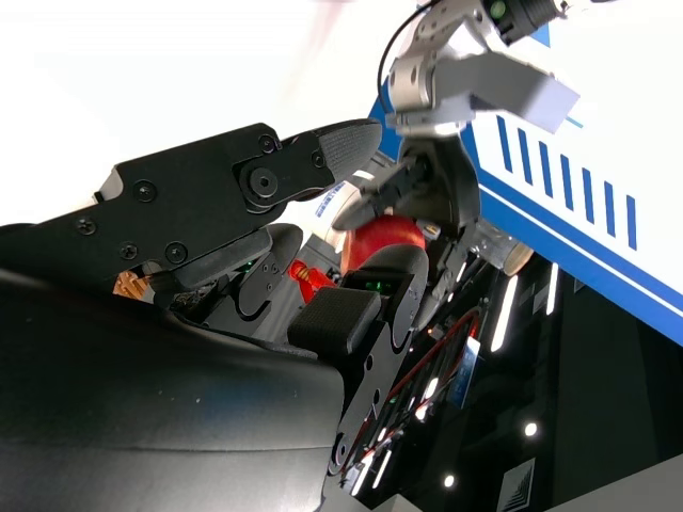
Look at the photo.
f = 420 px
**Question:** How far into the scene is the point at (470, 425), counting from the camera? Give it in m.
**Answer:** approx. 4.223 meters

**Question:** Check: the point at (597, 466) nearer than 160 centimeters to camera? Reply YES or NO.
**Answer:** NO

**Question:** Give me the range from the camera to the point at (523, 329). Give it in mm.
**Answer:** approx. 4472 millimeters

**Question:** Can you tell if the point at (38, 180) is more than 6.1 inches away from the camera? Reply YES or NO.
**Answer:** YES

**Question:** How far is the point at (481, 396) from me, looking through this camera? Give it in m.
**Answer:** approx. 4.354 meters

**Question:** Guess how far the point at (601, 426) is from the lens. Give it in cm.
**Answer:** approx. 308.9 centimeters

